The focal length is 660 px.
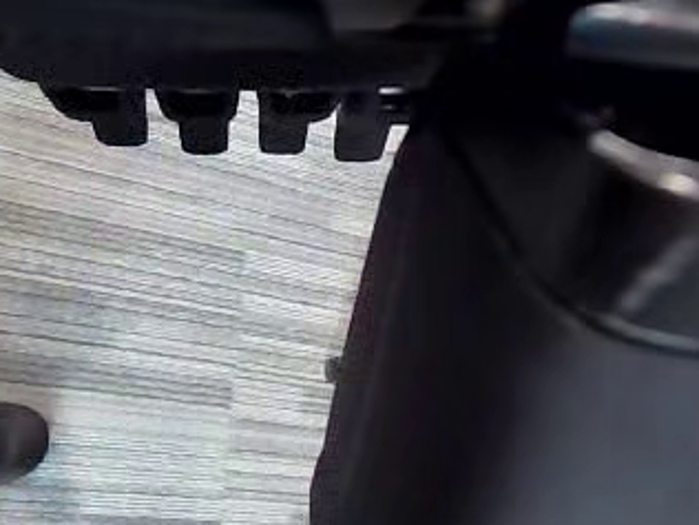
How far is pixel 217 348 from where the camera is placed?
619 mm

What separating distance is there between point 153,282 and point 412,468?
0.571 metres

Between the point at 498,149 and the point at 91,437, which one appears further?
the point at 91,437

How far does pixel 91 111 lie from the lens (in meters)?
0.106

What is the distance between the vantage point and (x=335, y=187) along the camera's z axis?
0.705 m

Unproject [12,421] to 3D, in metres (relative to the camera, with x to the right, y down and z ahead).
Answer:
(-0.264, 0.125, 0.499)

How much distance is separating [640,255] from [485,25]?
2.2 centimetres

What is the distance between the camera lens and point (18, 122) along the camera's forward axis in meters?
0.540

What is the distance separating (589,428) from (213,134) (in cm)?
9.7

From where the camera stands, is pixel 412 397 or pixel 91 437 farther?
pixel 91 437

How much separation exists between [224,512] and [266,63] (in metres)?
0.605

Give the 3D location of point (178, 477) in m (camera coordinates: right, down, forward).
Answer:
(-0.153, 0.189, 0.588)

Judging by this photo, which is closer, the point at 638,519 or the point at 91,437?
the point at 638,519

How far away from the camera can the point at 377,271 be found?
2.56 inches

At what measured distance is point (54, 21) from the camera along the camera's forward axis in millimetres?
55

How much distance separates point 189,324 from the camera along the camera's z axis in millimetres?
607

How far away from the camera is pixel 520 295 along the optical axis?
4.9 centimetres

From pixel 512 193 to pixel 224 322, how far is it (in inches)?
23.33

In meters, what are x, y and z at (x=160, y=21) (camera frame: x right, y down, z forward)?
(-0.017, -0.021, 0.055)

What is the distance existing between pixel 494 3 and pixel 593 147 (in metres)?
0.015

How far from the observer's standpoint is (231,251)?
63.6 cm
